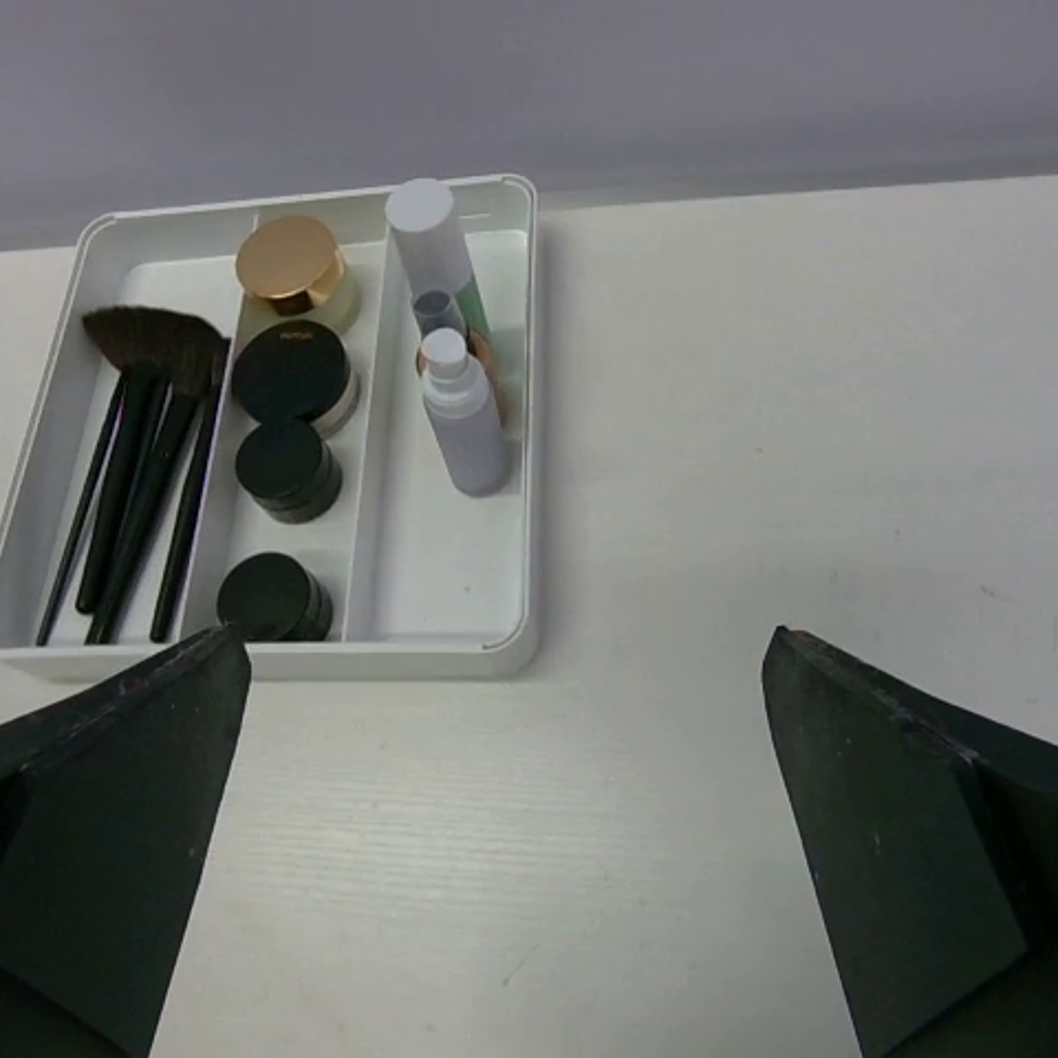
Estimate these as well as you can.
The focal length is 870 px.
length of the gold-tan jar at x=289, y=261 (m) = 0.071
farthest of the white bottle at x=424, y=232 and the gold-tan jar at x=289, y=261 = gold-tan jar
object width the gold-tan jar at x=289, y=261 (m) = 0.048
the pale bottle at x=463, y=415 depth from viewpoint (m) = 0.370
